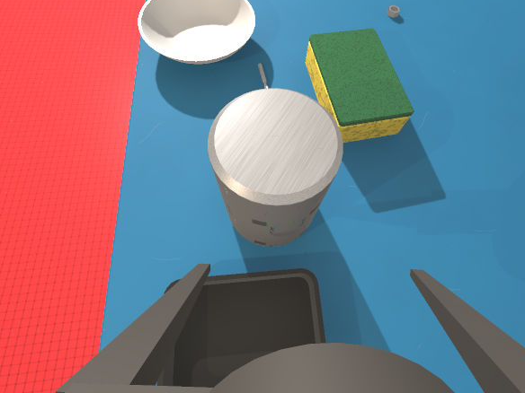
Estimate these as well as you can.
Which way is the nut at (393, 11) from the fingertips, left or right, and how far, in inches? 4 inches right
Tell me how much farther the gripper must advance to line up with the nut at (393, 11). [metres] about 0.26 metres
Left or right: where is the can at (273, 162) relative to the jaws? left
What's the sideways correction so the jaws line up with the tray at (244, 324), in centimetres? 4 centimetres left
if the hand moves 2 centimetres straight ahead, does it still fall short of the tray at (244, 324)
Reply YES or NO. YES
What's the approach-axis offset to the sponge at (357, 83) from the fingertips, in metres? about 0.14 metres
